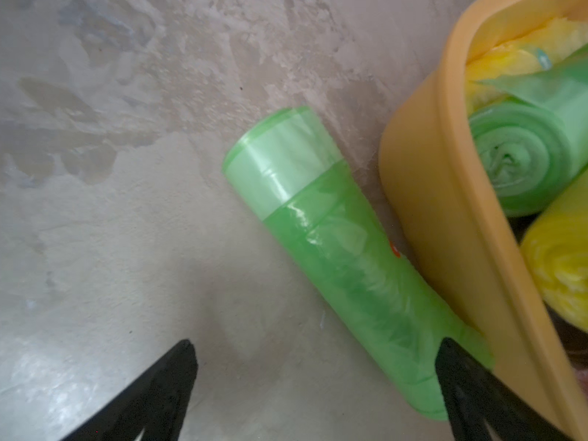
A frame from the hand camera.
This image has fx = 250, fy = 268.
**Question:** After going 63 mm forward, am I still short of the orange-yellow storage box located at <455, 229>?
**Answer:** no

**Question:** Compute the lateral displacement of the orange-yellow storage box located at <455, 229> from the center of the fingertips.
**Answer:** right 62 mm

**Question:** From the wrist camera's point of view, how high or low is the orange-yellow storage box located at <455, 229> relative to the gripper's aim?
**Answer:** up 35 mm

